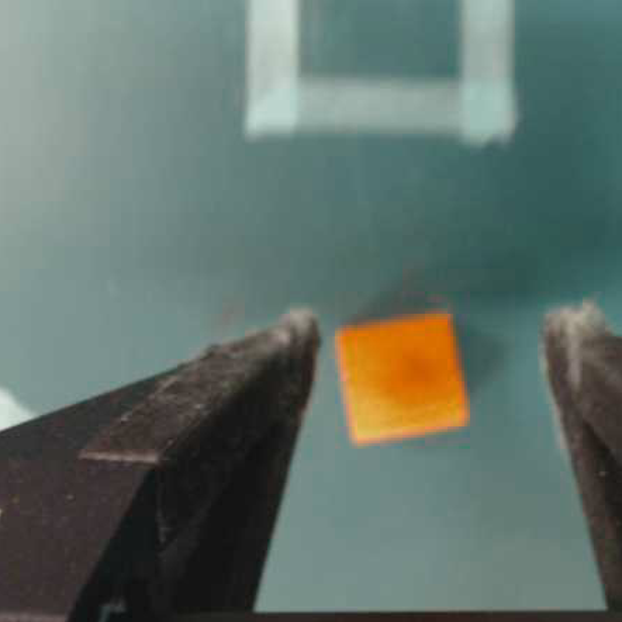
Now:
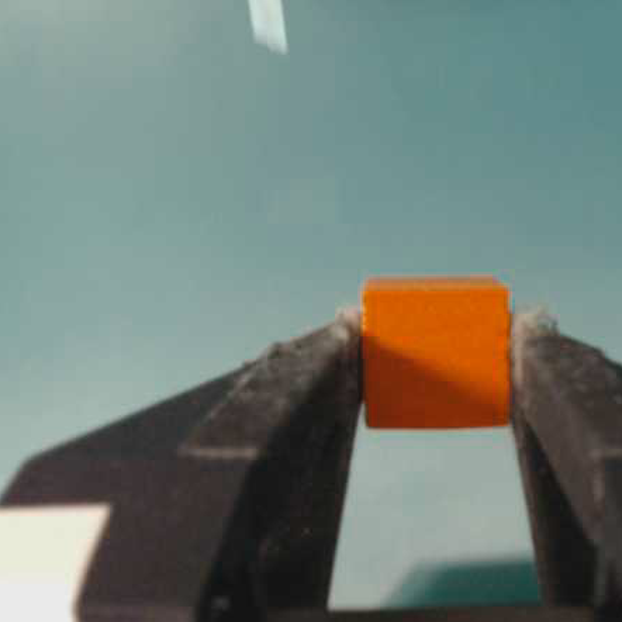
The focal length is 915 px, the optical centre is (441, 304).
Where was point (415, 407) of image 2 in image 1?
moved
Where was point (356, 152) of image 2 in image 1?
out of view
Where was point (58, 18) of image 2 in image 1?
out of view
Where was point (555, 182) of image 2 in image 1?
out of view
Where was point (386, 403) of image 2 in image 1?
moved
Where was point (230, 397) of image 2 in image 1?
on the gripper
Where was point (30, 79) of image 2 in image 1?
out of view
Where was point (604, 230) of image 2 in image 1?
out of view
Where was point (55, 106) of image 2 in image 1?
out of view
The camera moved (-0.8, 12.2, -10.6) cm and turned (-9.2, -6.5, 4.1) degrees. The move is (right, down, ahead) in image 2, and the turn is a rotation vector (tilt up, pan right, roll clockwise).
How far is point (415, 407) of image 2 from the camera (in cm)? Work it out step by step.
Match in image 1: it moved, so can't triangulate
Depth ≈ 14.1 cm
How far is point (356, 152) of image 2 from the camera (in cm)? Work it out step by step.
Match in image 1: out of view, so can't triangulate
Depth ≈ 34.4 cm
